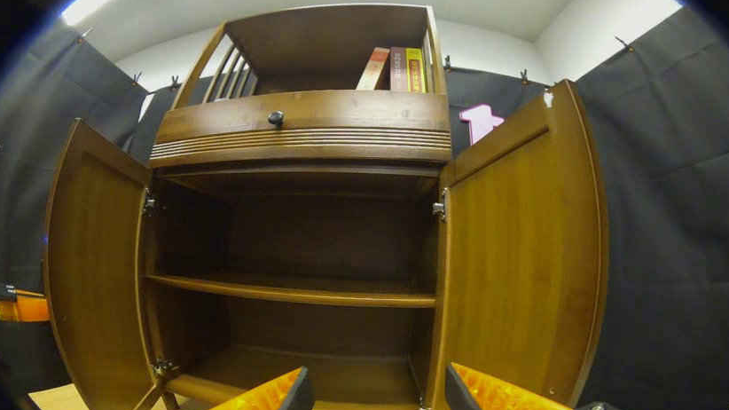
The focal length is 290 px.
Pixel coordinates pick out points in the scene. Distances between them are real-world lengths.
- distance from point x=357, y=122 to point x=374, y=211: 15 inches
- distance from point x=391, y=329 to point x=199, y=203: 25 inches
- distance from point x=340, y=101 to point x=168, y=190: 16 inches
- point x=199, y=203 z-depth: 25 inches
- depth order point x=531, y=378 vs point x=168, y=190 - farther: point x=168, y=190
